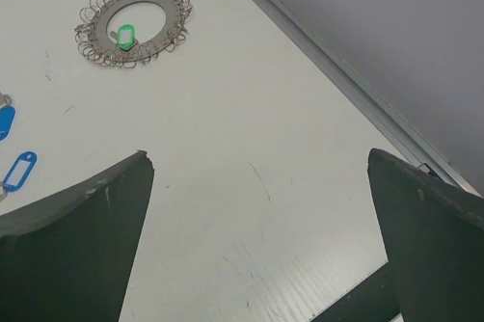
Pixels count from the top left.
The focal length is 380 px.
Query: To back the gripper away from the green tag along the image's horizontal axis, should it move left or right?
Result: right
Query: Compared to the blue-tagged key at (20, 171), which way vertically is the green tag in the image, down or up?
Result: up
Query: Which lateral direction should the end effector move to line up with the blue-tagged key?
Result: left
